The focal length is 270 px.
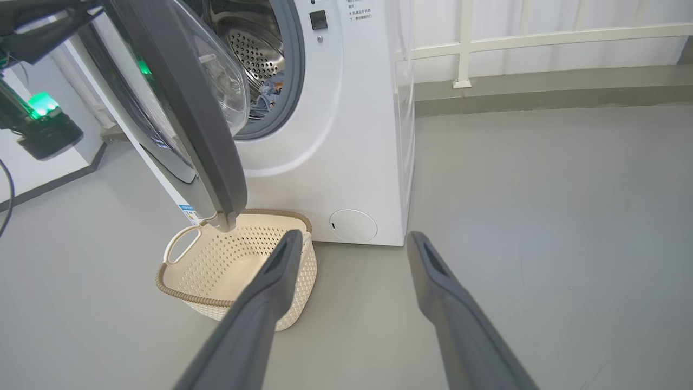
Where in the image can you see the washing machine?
(351, 136)

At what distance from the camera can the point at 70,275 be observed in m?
0.705

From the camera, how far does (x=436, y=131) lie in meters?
0.940

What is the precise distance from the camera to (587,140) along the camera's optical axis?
0.733 meters

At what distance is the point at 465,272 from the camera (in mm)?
481

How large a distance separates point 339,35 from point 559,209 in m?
0.563

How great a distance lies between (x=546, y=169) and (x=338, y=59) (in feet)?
2.041

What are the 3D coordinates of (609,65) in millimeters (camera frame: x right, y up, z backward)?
(926, 446, -881)

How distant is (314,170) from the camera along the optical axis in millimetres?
465

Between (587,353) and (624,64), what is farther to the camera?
(624,64)

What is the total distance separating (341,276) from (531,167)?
0.571 metres

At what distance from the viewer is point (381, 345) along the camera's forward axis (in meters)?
0.409

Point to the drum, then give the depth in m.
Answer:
(254, 49), 0.644 m

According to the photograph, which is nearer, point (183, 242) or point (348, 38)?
point (348, 38)

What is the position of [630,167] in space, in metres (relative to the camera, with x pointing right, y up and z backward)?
(0.689, 0.063, -0.611)

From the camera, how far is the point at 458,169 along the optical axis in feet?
2.423

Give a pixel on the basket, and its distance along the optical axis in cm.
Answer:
(178, 296), 41.3 cm

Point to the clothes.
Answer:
(265, 98)

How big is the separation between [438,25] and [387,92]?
0.732 metres

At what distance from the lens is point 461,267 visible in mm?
490

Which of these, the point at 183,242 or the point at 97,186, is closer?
the point at 183,242
